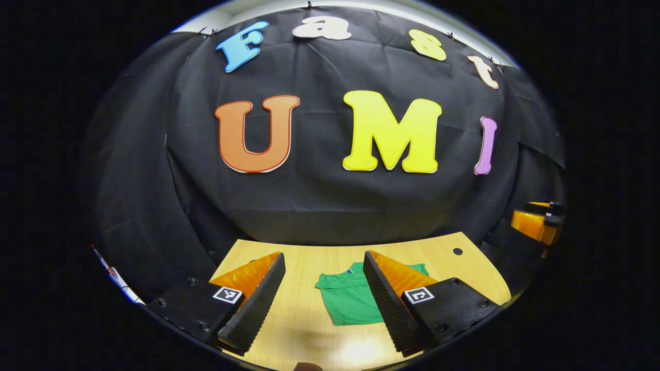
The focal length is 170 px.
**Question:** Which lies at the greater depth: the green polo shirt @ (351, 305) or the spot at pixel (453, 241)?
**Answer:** The spot at pixel (453, 241)

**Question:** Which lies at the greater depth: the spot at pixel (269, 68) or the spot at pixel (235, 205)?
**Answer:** The spot at pixel (235, 205)

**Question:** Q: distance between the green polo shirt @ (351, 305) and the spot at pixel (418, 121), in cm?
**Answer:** 65.2 cm

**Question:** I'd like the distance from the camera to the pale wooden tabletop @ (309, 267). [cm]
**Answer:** 49.5 cm

